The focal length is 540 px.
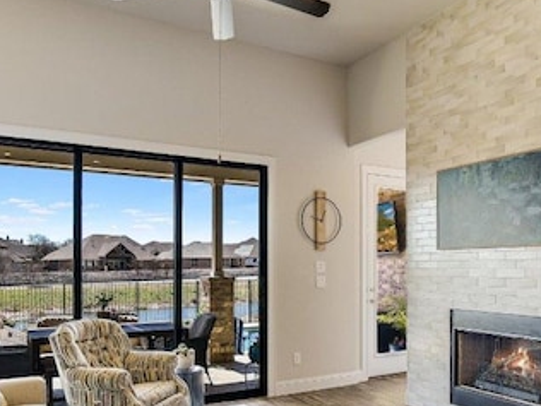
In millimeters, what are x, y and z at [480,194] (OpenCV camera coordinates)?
(1707, -68, 4254)

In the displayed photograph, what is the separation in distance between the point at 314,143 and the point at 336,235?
105cm

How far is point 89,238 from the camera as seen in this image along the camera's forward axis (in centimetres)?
507

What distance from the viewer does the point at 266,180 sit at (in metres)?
5.81

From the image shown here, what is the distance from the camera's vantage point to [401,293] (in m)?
6.71

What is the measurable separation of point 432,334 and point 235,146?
8.83 ft

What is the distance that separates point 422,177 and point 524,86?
1.28m

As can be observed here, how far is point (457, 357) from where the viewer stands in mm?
4394

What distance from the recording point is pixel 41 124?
4872 millimetres

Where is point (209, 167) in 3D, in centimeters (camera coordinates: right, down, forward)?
(-59, -35, 565)

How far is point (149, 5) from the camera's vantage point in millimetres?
5056

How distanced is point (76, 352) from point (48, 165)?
1.84 meters

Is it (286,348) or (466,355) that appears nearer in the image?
(466,355)

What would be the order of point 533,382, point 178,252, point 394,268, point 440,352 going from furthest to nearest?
point 394,268
point 178,252
point 440,352
point 533,382

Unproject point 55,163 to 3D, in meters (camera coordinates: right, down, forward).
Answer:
(-1.86, -0.32, 5.03)

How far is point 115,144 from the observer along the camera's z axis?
5128 millimetres

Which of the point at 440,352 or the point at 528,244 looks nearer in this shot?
the point at 528,244

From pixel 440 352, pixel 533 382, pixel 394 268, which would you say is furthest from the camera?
pixel 394 268

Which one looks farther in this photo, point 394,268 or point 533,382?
point 394,268

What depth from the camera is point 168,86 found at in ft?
17.7

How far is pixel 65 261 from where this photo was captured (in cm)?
496

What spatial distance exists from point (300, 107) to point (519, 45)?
8.24 feet

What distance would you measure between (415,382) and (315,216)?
208 centimetres
